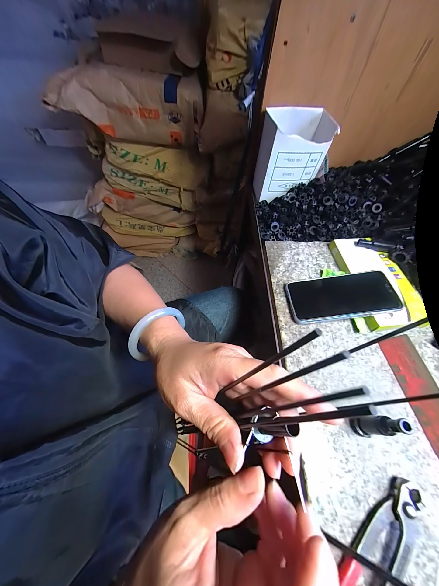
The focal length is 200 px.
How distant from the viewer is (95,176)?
1.451 meters

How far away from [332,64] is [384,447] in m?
0.596

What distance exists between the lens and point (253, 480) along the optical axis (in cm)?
12.0

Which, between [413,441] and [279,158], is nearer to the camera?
[413,441]

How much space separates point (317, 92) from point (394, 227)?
304 millimetres

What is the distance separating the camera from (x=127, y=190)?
1.038 m

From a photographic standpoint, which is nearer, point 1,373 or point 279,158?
point 1,373

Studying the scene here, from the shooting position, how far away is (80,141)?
1243mm

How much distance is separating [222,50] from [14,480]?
111.4 centimetres

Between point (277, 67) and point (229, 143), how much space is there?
538 mm

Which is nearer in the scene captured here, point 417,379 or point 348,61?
point 417,379

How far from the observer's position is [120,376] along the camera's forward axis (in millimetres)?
263

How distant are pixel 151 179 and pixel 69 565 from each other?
113.0cm

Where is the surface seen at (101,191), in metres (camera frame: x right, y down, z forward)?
(-0.614, -0.528, 1.055)

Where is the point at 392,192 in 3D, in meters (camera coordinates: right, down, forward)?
(0.383, -0.223, 0.447)

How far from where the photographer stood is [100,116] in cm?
73.9

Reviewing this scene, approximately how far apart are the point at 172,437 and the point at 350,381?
0.268 m

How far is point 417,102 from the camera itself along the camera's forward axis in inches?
15.99

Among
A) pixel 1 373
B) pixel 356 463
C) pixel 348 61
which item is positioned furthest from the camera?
pixel 348 61

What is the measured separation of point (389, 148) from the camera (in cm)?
47.9

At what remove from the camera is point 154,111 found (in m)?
0.722

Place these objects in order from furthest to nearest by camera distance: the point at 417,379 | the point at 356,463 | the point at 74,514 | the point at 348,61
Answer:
the point at 348,61
the point at 417,379
the point at 356,463
the point at 74,514

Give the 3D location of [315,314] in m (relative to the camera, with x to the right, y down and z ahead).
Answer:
(0.146, 0.033, 0.307)
